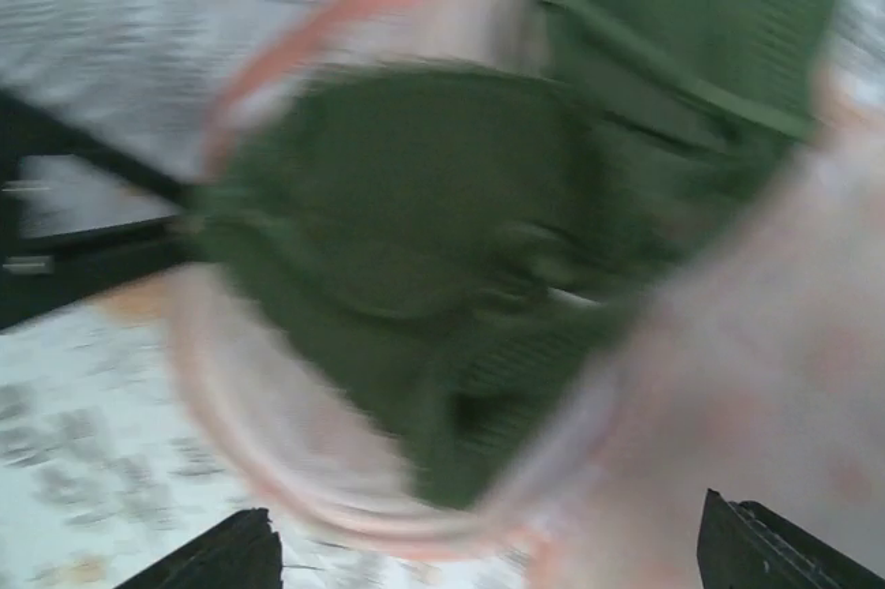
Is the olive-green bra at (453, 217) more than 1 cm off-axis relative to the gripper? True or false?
true

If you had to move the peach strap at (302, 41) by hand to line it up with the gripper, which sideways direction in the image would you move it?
right

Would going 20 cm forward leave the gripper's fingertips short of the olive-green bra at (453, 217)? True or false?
false

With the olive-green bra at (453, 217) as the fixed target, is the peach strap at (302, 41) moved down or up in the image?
down

